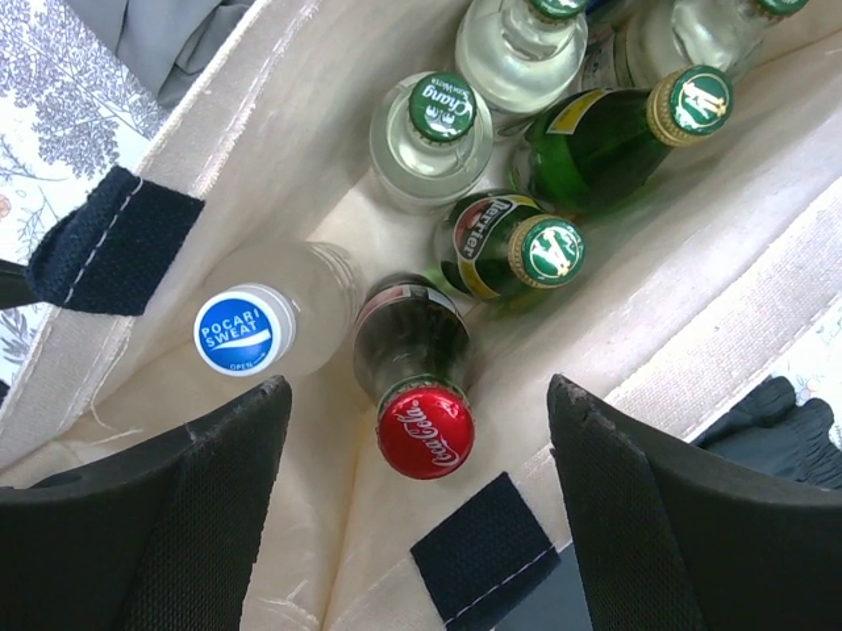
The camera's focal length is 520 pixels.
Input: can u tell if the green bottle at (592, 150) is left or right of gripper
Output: right
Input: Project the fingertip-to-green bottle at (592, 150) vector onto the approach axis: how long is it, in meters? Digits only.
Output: 0.14
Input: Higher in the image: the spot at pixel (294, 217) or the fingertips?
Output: the spot at pixel (294, 217)
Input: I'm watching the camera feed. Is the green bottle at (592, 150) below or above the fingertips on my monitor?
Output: above
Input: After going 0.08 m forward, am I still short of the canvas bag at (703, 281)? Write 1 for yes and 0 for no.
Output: 0
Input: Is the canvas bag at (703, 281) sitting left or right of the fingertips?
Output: right
